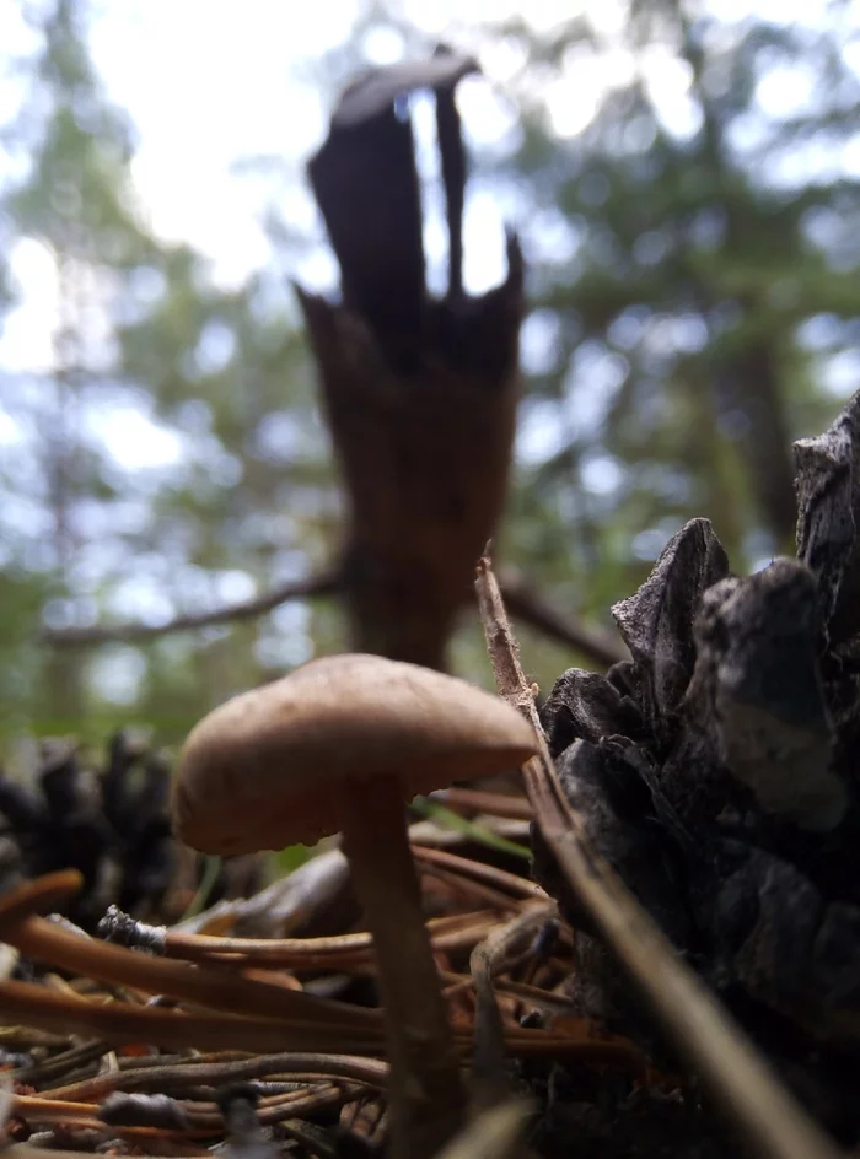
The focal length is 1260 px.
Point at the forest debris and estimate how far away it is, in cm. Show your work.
Pixel: (412, 373)
Edges: (392, 69), (426, 663)
Apparent size = √((426 - 392)² + (663 - 69)²) = 595 px
True size ≈ 33.8 cm
Depth = focal length · true size / apparent size = 1260 · 33.8 / 595 = 71.6 cm
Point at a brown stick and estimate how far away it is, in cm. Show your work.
Pixel: (197, 620)
Edges: (42, 642), (339, 583)
Apparent size = √((339 - 42)² + (642 - 583)²) = 303 px
True size ≈ 19.2 cm
Depth = focal length · true size / apparent size = 1260 · 19.2 / 303 = 79.8 cm
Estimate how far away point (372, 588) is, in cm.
77.0
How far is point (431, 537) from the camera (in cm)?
75.8
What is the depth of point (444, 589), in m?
0.770
